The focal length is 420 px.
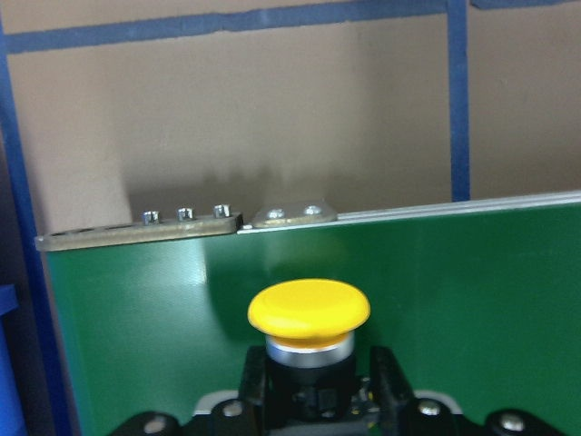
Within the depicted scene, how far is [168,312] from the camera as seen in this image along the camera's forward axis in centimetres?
16.7

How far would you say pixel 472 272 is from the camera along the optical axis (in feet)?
0.538

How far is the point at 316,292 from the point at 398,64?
0.135 m

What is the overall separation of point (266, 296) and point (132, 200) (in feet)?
0.397

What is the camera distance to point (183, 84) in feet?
0.722

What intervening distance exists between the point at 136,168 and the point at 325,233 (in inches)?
4.78

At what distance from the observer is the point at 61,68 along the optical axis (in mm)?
219

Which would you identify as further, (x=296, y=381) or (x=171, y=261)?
(x=171, y=261)

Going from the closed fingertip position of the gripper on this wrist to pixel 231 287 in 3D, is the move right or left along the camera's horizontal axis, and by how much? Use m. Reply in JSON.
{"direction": "left", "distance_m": 0.036}

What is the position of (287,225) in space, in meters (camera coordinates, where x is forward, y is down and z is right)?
(0.163, 0.002, -0.002)

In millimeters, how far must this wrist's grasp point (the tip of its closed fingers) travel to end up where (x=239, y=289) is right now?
45

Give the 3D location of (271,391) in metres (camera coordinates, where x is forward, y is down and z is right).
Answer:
(0.138, 0.056, -0.007)

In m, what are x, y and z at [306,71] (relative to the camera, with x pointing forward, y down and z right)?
(0.218, -0.077, 0.007)

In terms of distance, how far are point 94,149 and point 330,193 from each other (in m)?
0.129

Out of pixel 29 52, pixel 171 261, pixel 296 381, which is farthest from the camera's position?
pixel 29 52

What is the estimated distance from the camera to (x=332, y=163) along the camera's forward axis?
0.740ft

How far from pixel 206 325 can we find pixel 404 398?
83mm

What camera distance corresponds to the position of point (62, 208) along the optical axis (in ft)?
0.758

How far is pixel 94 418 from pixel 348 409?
0.360 feet

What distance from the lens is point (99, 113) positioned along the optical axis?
223 mm

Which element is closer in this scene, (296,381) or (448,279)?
(296,381)

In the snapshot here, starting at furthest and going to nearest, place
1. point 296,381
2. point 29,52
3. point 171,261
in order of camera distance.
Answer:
1. point 29,52
2. point 171,261
3. point 296,381

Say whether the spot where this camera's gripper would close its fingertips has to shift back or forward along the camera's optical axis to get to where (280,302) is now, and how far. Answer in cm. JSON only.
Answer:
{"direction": "back", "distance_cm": 2.1}

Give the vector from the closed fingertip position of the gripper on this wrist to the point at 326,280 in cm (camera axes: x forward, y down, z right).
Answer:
(0.2, -3.4, 0.0)

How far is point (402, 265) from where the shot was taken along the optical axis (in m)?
0.164

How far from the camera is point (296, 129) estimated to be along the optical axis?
223 mm
